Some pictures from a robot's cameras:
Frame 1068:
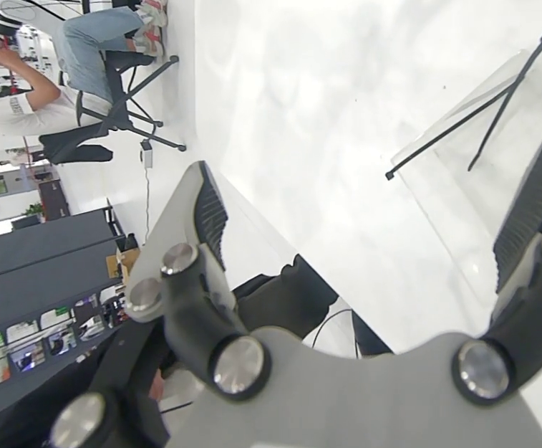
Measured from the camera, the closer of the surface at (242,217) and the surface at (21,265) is the surface at (242,217).
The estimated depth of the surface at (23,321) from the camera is 185.3 in.
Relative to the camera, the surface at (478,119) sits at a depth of 6.0 in.
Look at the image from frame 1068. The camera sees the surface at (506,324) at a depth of 2.4 in.
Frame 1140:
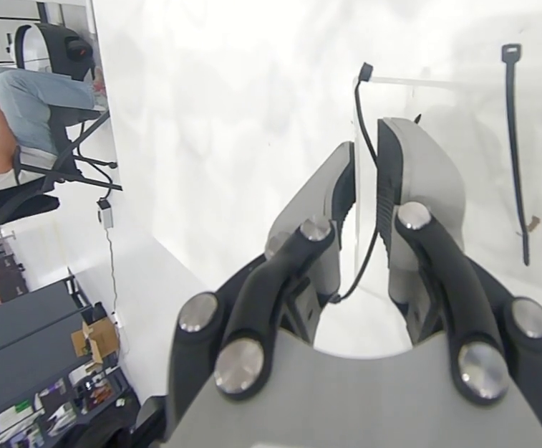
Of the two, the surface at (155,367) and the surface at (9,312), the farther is the surface at (9,312).
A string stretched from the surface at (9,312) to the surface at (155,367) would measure 76.7 in.
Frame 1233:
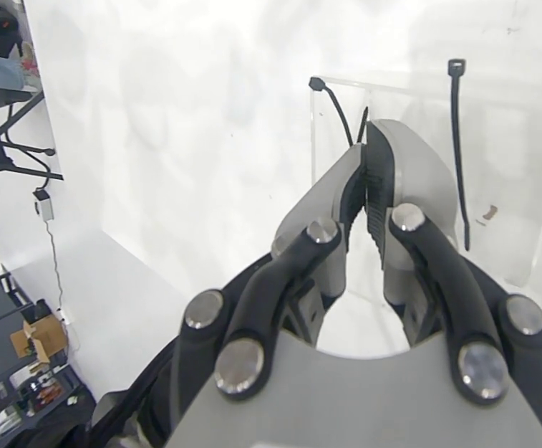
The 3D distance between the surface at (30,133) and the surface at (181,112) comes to 129.6 in.
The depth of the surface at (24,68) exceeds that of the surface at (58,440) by 59.8 in.
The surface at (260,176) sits 8.7 in from the camera.
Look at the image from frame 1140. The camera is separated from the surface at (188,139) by 12.4 in.
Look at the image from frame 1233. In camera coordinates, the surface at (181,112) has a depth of 10.0 in.
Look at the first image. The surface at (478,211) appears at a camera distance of 6.9 in.
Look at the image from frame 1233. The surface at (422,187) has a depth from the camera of 3.2 in.
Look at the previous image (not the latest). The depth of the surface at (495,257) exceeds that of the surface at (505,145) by 0.9 in.
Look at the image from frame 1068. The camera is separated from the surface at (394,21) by 6.9 in.
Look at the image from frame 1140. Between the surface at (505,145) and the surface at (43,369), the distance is 217.3 in.
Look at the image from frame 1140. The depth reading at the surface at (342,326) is 9.3 in.
